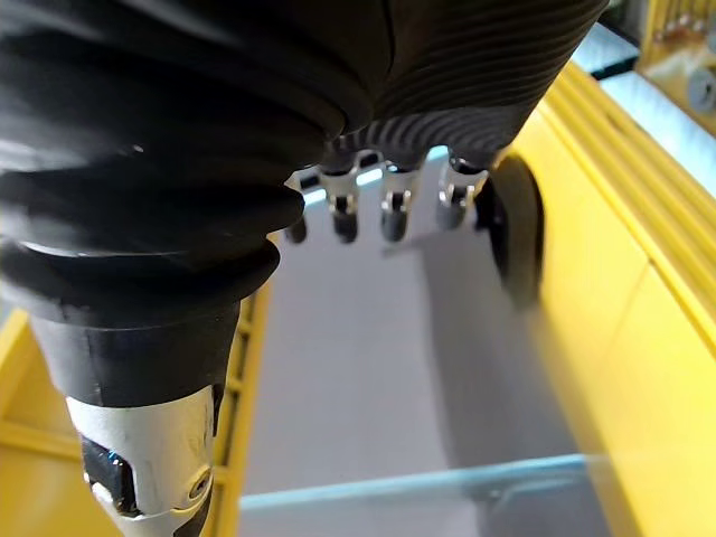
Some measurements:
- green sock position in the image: no green sock in this image
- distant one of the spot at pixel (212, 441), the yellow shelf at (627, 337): the yellow shelf at (627, 337)
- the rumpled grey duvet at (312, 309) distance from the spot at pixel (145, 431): not visible
